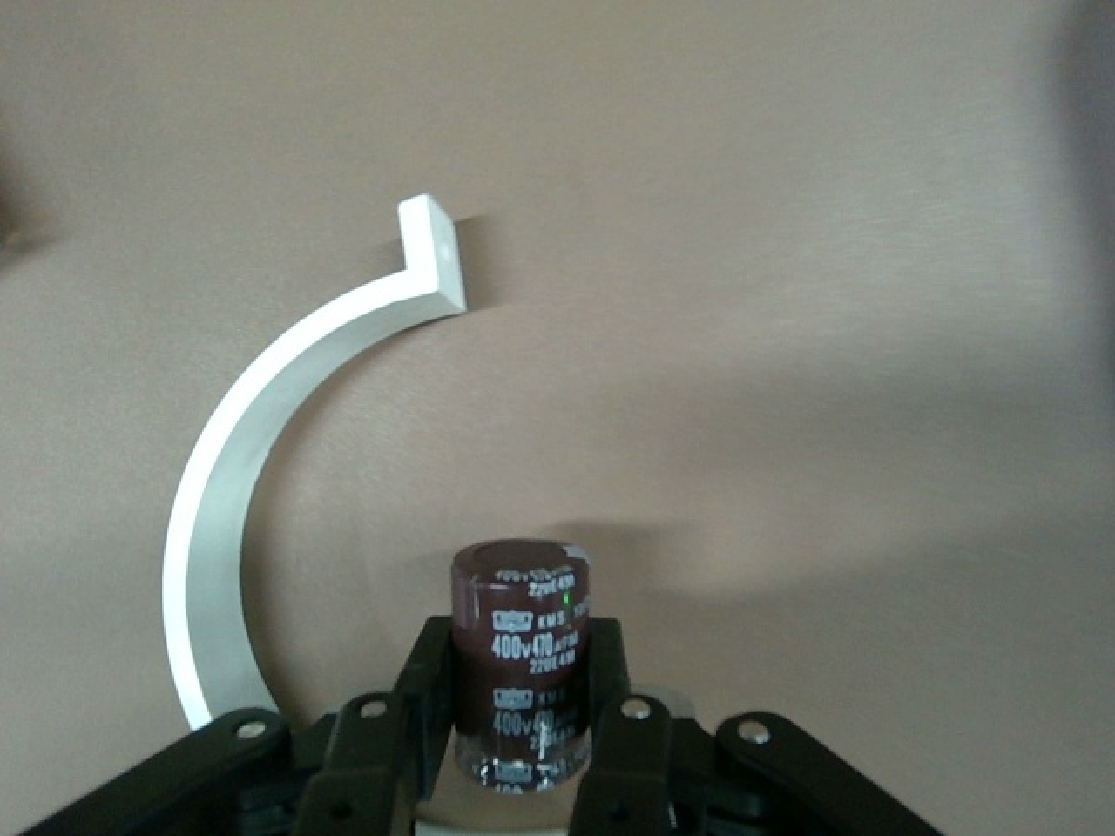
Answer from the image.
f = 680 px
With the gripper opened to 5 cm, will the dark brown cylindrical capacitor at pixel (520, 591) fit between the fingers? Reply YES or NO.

YES

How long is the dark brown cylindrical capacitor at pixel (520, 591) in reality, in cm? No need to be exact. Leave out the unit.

5

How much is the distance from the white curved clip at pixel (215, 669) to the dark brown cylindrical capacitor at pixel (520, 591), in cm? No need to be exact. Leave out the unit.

10

